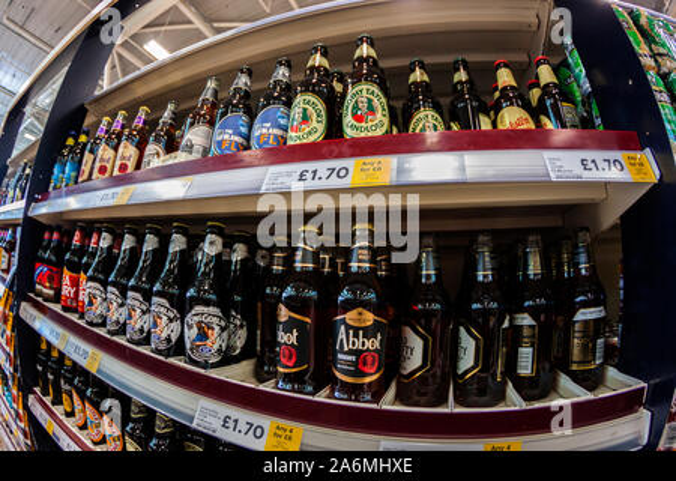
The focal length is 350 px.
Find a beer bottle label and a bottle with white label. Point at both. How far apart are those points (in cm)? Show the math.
Beer bottle label: pixel (359, 346), depth ≈ 50.0 cm
Bottle with white label: pixel (481, 332), depth ≈ 53.6 cm
Difference in the image plane ≈ 18.6 cm
Depth difference = 53.6 - 50.0 = 3.6 cm
Straight-line distance = √(difference in the image plane² + depth difference²) = √(18.6² + 3.6²) = 18.9 cm
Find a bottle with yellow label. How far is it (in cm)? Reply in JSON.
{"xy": [421, 102], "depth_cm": 66.5}
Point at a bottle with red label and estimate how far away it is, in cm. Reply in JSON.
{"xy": [72, 271], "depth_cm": 106.3}
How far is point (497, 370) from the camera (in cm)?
51.9
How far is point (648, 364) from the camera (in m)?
0.483
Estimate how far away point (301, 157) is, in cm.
51.3
